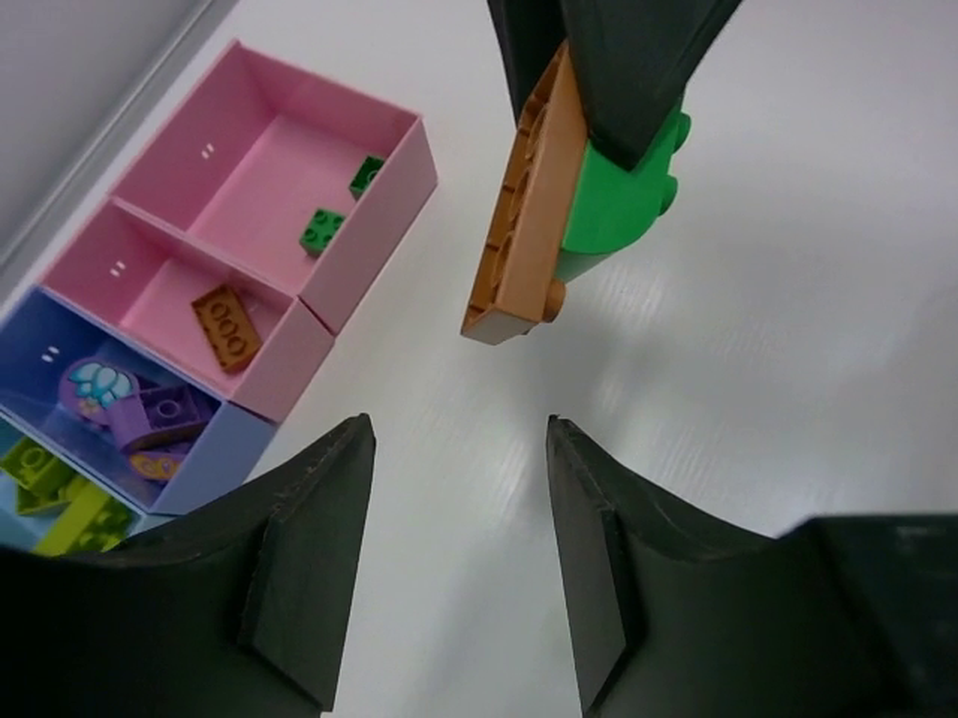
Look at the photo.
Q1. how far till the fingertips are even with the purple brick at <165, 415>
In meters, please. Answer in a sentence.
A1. The purple brick at <165, 415> is 0.132 metres ahead.

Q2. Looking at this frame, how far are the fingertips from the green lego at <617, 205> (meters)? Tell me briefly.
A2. Estimated at 0.067 metres.

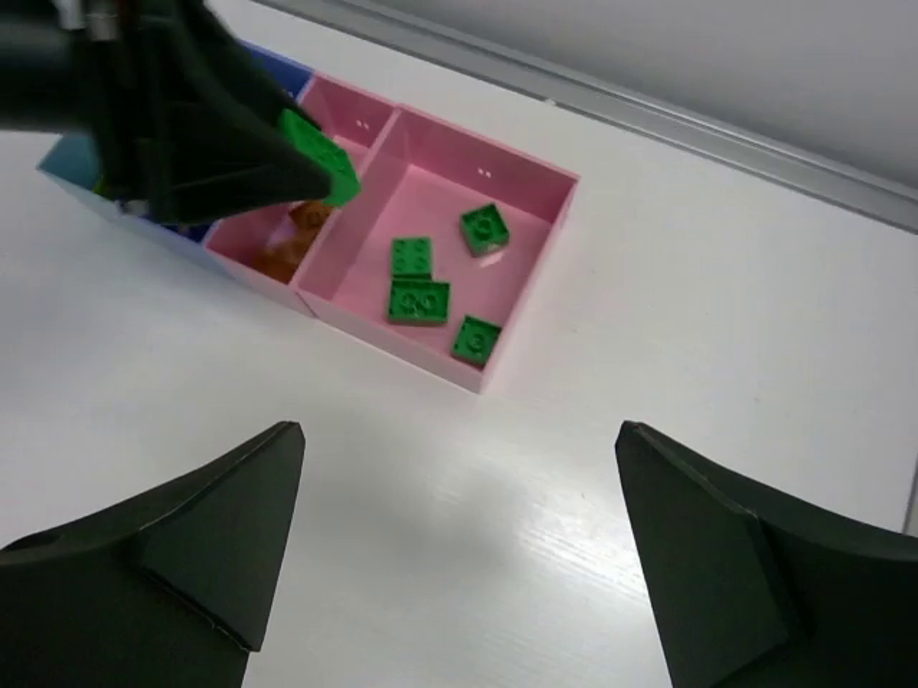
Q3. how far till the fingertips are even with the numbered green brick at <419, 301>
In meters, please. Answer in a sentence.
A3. The numbered green brick at <419, 301> is 0.238 metres ahead.

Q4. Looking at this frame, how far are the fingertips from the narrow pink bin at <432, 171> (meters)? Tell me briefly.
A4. Estimated at 0.380 metres.

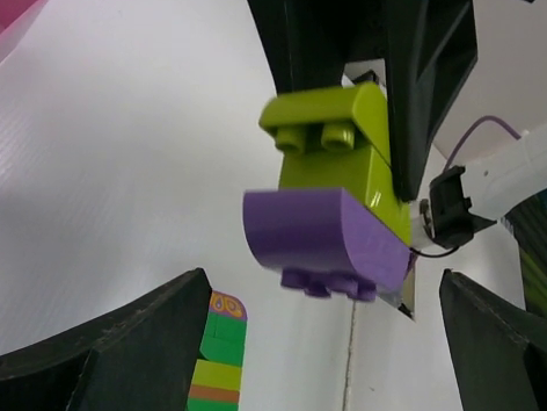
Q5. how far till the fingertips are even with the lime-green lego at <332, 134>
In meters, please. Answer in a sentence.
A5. The lime-green lego at <332, 134> is 0.020 metres ahead.

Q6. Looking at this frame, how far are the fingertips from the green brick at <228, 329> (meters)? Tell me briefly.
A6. Estimated at 0.254 metres.

